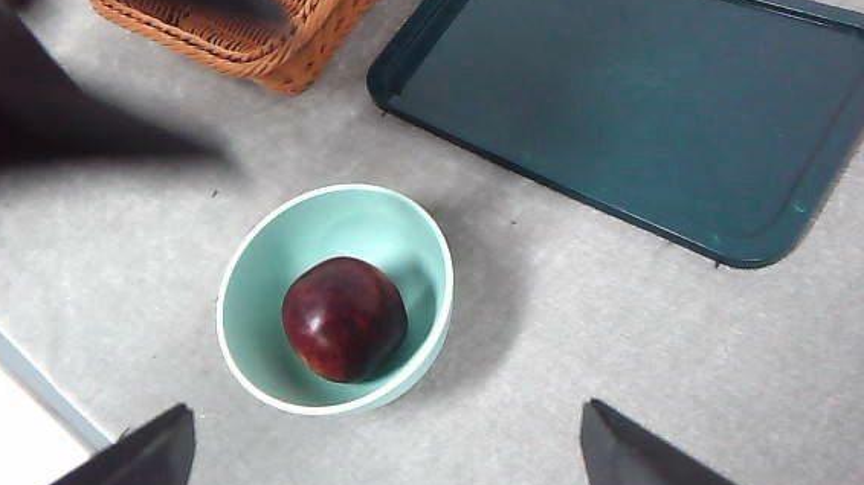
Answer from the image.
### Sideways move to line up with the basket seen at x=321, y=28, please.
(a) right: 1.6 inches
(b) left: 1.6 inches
b

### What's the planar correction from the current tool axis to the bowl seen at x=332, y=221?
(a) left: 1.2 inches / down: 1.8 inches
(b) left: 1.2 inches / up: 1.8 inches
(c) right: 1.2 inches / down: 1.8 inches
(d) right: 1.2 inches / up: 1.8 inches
a

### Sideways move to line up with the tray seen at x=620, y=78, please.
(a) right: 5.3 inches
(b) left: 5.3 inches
a

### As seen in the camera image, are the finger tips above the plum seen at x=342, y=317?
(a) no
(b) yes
a

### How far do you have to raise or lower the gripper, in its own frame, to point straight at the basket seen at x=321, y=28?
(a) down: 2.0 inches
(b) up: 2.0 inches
b

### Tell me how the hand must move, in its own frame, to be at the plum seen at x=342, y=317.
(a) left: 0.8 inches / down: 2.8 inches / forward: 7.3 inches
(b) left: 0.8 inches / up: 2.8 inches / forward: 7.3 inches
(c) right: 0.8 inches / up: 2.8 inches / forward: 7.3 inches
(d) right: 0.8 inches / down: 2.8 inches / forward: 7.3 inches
a

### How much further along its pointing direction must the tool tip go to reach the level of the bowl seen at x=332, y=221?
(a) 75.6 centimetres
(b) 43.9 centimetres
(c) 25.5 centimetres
c

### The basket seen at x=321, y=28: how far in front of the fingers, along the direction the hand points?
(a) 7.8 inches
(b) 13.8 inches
b

